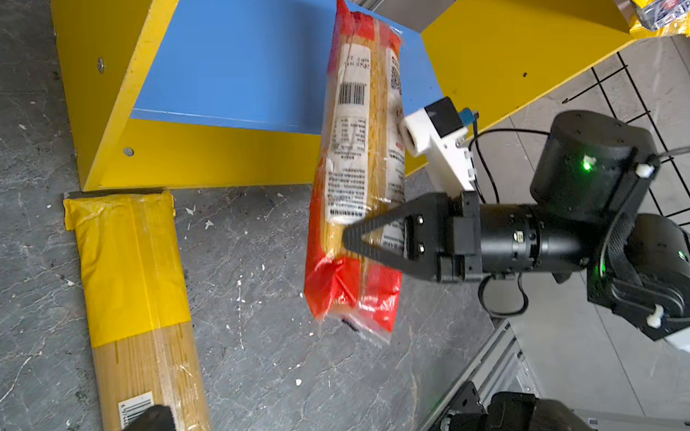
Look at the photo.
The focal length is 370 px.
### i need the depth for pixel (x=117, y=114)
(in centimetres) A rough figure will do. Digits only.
27

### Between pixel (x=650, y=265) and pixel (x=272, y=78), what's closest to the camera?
pixel (x=650, y=265)

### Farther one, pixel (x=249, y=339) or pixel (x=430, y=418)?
pixel (x=430, y=418)

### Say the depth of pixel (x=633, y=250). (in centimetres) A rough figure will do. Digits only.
28

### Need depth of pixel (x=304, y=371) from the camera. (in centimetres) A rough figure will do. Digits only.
45

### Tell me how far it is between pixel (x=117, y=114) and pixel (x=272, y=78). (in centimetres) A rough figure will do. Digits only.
15

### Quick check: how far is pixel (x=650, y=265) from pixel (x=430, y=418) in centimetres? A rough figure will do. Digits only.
40

